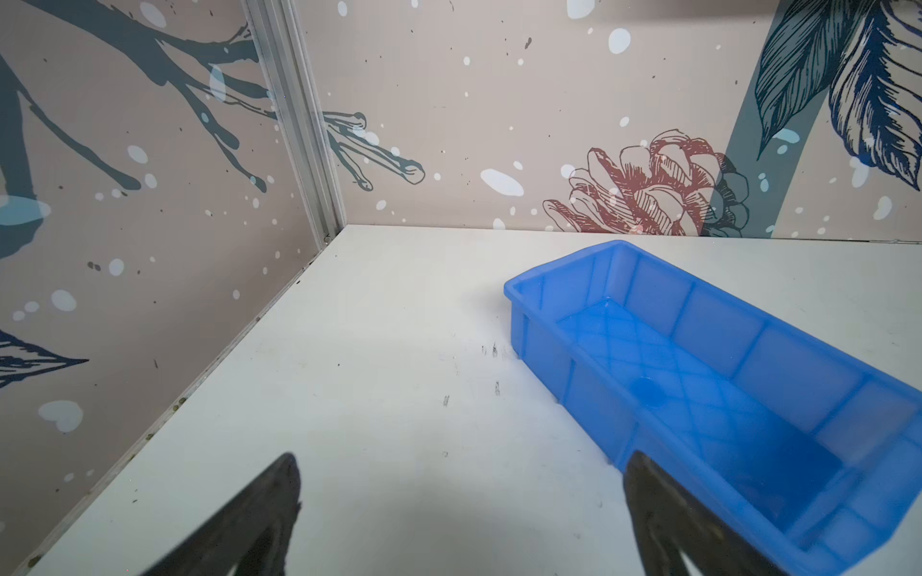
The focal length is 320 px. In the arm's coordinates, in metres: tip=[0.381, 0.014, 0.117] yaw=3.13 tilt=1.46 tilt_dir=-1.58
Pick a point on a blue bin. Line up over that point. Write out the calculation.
Blue bin: at (785, 430)
Spot straight below the gripper: below the image
Offset right in the image ≈ 0.205 m
Offset up in the image ≈ 0.071 m
Image right, in the arm's axes = (cos(yaw), sin(yaw)) = (cos(3.13), sin(3.13)) = (-1.000, 0.012)
Image up, in the arm's axes = (-sin(yaw), cos(yaw)) = (-0.012, -1.000)
Move = offset right × image right + offset up × image up = 0.205 × (-1.000, 0.012) + 0.071 × (-0.012, -1.000) = (-0.206, -0.069) m
Target = tip + move = (0.381, 0.014) + (-0.206, -0.069) = (0.175, -0.055) m
Length of the move = √((-0.206)² + (-0.069)²) = 0.217 m
Lined up before moving (within 0.02 m)? 0.217 ≥ 0.02, so no
